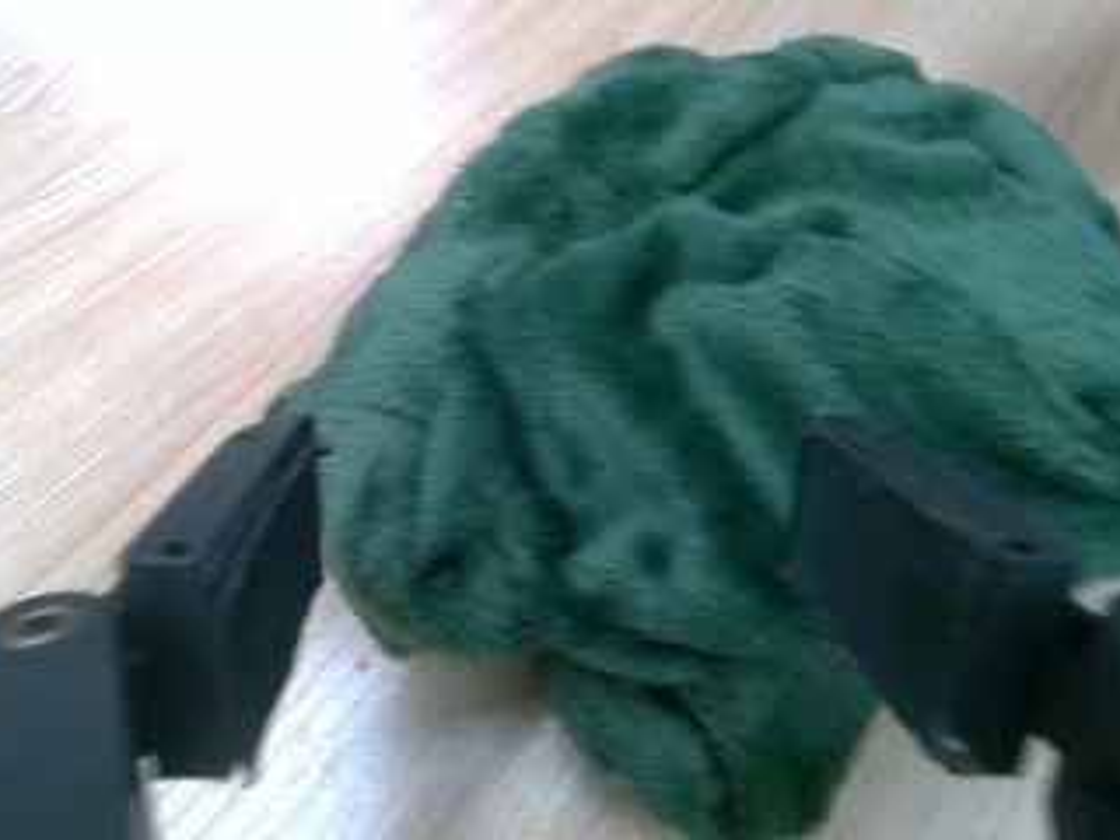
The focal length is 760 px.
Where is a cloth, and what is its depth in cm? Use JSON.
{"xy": [719, 404], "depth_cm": 12.1}
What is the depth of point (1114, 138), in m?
0.208
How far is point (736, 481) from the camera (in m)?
0.115
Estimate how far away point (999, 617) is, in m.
0.064
